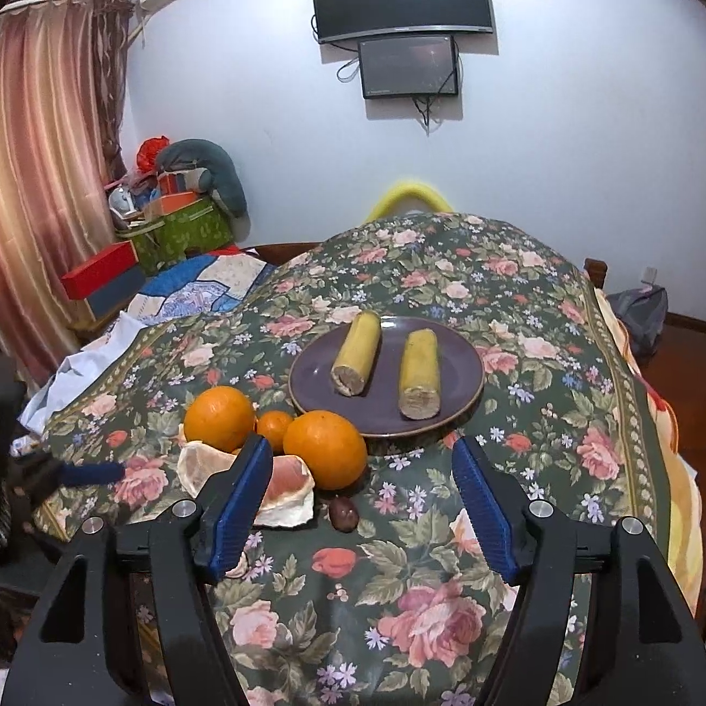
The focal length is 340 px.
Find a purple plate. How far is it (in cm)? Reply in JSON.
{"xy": [374, 413], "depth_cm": 30.5}
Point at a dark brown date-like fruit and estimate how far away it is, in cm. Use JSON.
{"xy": [341, 511], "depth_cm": 21.8}
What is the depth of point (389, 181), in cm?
136.9
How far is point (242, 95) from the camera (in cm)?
121.7
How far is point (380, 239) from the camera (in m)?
0.657
